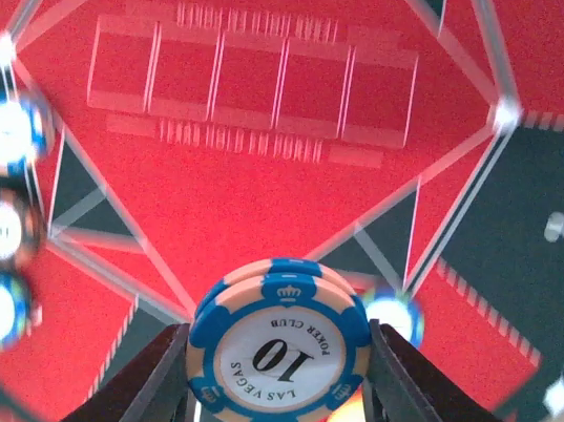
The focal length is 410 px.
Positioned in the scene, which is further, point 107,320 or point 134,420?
point 107,320

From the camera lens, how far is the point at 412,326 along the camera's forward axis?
8.65 inches

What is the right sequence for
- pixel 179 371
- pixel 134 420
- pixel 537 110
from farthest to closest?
pixel 537 110
pixel 179 371
pixel 134 420

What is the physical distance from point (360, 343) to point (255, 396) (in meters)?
0.027

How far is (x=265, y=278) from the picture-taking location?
0.085 m

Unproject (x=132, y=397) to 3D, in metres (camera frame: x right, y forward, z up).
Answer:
(-0.022, 0.061, -0.028)

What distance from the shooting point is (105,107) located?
229 mm

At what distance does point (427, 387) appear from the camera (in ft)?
0.209

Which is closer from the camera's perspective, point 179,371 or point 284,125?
point 179,371

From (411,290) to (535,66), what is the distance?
0.138 meters

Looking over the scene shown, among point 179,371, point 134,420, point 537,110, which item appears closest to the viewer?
point 134,420

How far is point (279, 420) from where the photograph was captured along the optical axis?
0.319 ft

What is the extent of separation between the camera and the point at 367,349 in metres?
0.091

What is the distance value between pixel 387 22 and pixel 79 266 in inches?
8.68

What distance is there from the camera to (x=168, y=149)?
0.750 feet

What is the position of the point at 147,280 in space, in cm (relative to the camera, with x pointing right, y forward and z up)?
(-7.6, 23.0, -3.9)

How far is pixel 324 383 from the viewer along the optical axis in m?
0.095

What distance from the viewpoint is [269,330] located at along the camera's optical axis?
0.290 ft

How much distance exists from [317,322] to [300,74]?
0.556 feet

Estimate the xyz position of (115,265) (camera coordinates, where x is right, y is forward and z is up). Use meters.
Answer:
(-0.095, 0.231, -0.031)

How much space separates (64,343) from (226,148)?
14.6 centimetres

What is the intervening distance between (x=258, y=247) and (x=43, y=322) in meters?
0.132

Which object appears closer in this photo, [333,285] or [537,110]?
[333,285]
